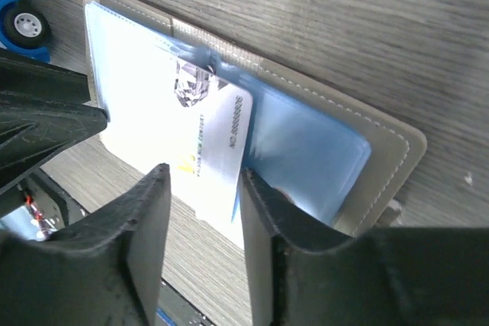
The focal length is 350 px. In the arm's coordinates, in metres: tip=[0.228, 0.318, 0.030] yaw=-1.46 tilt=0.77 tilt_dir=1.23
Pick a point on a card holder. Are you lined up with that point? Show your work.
Card holder: pixel (396, 142)
Spot straight below the gripper: (216, 166)
Offset right in the image ≈ 0.064 m
Offset up in the image ≈ 0.036 m
Image right, in the arm's axes = (cos(yaw), sin(yaw)) = (cos(-1.46), sin(-1.46)) = (0.111, -0.994)
Image up, in the arm's axes = (-sin(yaw), cos(yaw)) = (0.994, 0.111)
Move = offset right × image right + offset up × image up = 0.064 × (0.111, -0.994) + 0.036 × (0.994, 0.111) = (0.043, -0.060) m
Goal = tip + move = (0.228, 0.318) + (0.043, -0.060) = (0.271, 0.258) m
Length of the move = √(0.043² + (-0.060)²) = 0.074 m
Lined up (within 0.02 m)? 0.074 ≥ 0.02, so no
